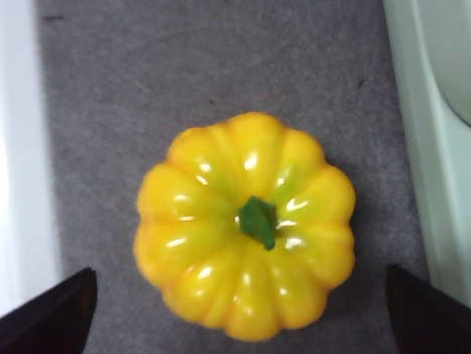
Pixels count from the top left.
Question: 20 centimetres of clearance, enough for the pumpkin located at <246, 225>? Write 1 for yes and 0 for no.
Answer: 1

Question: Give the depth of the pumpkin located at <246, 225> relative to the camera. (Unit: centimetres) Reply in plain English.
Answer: In this image, the depth of the pumpkin located at <246, 225> is roughly 14.6 centimetres.

